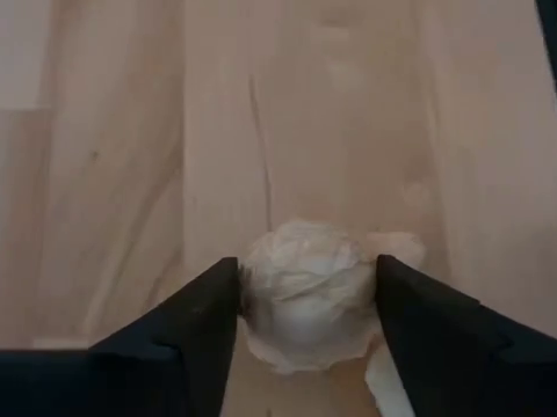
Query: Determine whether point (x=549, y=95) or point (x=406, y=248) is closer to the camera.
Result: Point (x=406, y=248).
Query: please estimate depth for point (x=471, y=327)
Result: 65 millimetres.
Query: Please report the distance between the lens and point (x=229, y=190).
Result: 126 millimetres.
